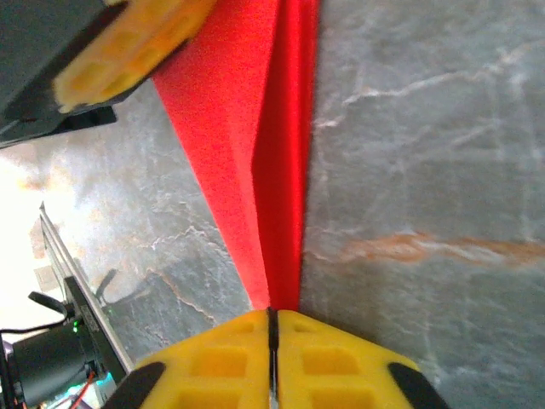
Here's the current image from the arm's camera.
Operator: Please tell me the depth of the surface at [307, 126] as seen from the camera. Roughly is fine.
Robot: 3 inches.
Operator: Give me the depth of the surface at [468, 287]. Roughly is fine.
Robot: 2 inches.
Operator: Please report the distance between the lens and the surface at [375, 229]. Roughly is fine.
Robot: 3 inches.
